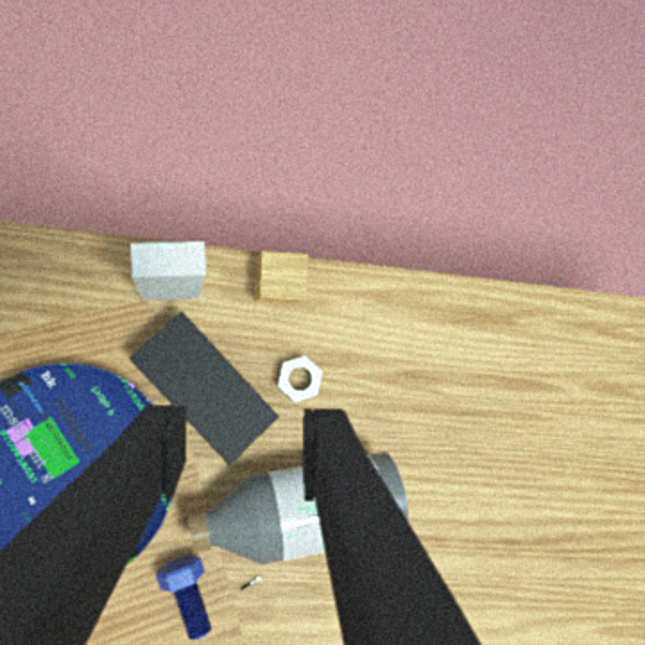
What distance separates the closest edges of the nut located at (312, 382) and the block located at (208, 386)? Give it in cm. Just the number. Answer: 1.8
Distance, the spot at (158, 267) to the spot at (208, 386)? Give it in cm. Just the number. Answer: 12.2
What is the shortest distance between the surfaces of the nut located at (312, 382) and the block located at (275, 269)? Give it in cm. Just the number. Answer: 4.4
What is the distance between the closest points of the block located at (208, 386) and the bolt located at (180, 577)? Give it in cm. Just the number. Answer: 7.5
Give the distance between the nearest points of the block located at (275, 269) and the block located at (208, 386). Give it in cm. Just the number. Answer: 5.2
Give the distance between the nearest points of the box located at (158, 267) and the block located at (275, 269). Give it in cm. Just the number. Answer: 4.6
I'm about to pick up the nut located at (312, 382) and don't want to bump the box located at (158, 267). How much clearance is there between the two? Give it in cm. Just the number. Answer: 8.6
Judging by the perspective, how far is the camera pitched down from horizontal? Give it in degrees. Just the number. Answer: 76
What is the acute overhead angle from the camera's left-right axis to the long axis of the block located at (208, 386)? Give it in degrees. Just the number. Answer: 47
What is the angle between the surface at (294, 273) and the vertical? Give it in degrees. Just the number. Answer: 90
